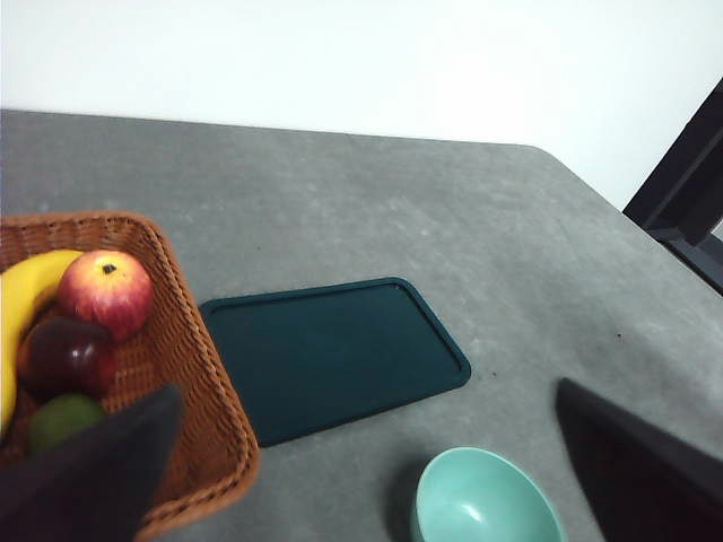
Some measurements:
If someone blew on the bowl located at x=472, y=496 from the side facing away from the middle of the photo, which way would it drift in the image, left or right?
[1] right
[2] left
[2]
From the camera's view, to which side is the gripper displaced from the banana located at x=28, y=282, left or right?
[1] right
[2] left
[1]
